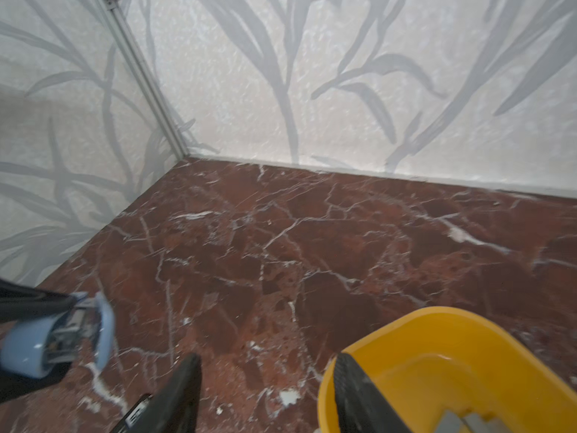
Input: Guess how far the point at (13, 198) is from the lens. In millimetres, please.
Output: 461
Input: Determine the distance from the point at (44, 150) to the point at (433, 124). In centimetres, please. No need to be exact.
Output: 75
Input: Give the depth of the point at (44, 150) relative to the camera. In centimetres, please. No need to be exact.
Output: 49
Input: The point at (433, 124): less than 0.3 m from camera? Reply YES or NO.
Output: NO.
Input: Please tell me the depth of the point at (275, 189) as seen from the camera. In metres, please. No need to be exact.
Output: 0.52
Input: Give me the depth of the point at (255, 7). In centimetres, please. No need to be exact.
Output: 43
